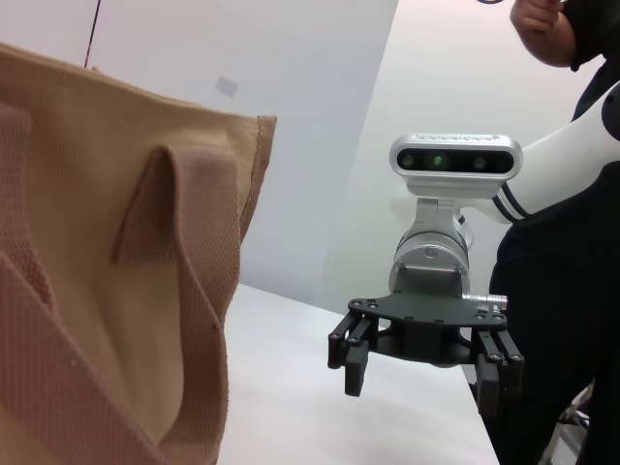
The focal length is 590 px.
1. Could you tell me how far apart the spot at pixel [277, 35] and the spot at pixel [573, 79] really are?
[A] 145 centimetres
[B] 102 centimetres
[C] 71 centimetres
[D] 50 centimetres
[B] 102 centimetres
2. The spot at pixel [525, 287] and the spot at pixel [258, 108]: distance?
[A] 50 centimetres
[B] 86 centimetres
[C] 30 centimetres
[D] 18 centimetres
[A] 50 centimetres
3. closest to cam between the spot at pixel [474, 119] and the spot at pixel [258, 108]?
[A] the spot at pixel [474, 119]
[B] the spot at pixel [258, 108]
[B] the spot at pixel [258, 108]
